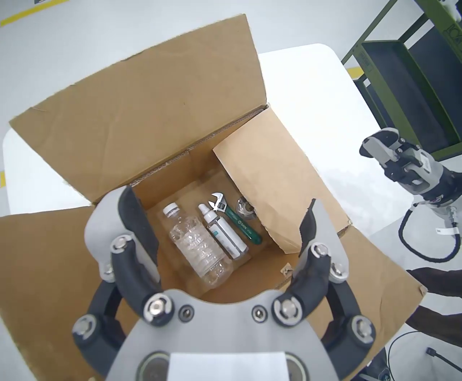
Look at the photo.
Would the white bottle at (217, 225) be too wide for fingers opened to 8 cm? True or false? False.
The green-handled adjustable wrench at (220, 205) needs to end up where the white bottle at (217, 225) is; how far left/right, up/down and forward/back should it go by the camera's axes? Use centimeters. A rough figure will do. Left 1 cm; down 4 cm; back 2 cm.
